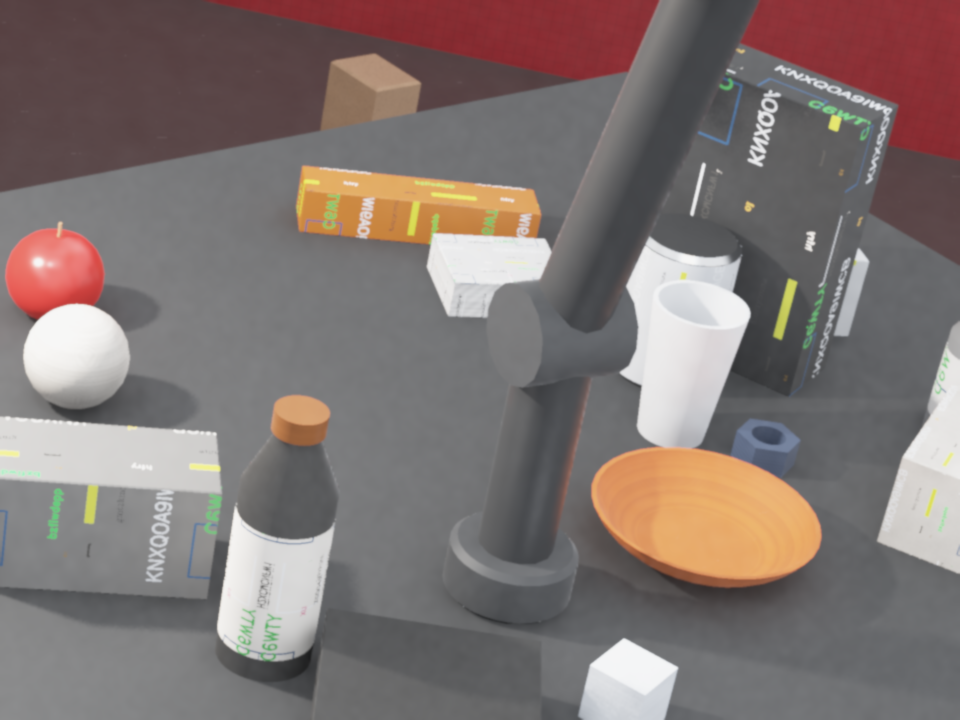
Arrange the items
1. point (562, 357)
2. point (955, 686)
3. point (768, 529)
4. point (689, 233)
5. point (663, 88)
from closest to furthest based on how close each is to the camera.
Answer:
point (663, 88) < point (562, 357) < point (955, 686) < point (768, 529) < point (689, 233)

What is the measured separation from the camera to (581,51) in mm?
4579

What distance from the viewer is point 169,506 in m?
1.394

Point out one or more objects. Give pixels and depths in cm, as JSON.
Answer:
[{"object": "nut", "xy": [766, 446], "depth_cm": 165.8}, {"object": "box", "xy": [481, 268], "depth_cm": 179.2}]

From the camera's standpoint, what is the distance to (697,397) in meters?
1.650

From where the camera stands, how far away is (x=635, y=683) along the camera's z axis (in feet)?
4.496

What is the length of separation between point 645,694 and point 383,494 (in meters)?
0.270

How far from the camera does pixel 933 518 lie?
1590mm

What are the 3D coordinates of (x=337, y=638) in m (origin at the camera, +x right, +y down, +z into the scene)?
(-0.079, 0.154, 1.357)

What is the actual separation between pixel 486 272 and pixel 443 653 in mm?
483

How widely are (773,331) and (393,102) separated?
6.591 feet

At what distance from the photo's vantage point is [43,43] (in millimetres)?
4325

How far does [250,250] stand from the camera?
5.964 ft

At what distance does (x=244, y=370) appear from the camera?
1.665m

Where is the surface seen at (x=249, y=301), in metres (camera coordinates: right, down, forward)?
(-0.164, -0.042, 1.750)

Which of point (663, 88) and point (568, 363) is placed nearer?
point (663, 88)

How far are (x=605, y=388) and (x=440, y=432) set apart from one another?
0.489 ft

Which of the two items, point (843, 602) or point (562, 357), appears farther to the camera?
point (843, 602)
